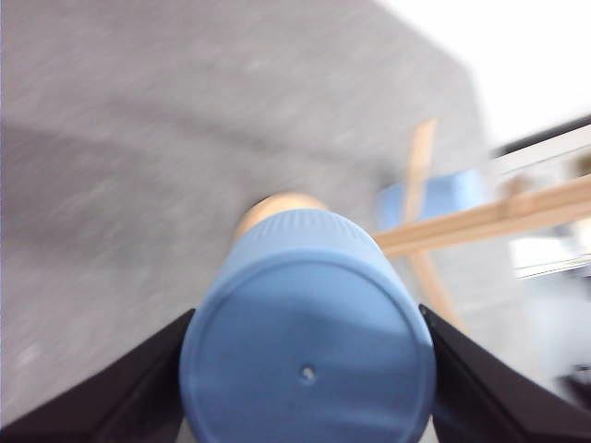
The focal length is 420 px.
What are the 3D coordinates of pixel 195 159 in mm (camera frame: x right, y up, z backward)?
(-104, 57, -392)

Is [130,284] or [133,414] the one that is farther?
[130,284]

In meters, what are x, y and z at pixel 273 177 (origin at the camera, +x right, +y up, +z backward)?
(-0.037, 0.047, -0.460)

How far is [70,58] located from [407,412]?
14.14 inches

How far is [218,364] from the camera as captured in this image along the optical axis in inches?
3.71

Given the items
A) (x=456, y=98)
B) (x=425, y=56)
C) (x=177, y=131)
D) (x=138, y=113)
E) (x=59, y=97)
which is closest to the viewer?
(x=59, y=97)

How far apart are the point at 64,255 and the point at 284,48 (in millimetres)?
365

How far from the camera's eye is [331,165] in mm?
540

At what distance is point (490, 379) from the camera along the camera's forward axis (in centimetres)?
8.6

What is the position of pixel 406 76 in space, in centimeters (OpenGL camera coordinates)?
(17.9, 26.1, -75.8)

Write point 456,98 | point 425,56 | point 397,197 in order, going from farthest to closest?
point 456,98 → point 425,56 → point 397,197

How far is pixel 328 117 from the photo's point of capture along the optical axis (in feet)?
1.838

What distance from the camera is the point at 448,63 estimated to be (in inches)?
36.39

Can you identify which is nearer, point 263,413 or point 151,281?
point 263,413

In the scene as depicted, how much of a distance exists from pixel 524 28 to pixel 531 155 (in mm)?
754

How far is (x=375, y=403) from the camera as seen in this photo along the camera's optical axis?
0.313 ft

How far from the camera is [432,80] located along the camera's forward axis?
839 mm

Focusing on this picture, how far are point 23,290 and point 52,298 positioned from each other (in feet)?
0.058

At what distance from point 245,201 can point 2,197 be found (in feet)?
0.659

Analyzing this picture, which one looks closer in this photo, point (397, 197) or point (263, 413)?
point (263, 413)

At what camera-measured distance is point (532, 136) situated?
5.308ft

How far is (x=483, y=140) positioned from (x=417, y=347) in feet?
3.170

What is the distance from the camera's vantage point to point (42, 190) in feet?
0.965
